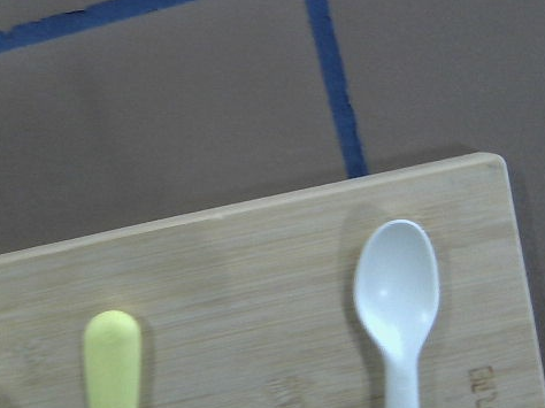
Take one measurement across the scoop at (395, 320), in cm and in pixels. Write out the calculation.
Actual span ≈ 3.0 cm
Opposite edges: (361, 320), (434, 320)
Span in pixels = 434 − 361 = 73 px
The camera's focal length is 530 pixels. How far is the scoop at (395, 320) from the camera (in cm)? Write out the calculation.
Distance = focal length × actual span / span in pixels = 530 × 3.0 / 73 = 21.8 cm
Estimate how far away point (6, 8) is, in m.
0.235
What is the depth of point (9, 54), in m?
0.236
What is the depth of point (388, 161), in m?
0.238
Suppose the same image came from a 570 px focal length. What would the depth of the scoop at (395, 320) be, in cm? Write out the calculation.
Distance = focal length × actual span / span in pixels = 570 × 3.0 / 73 = 23.4 cm
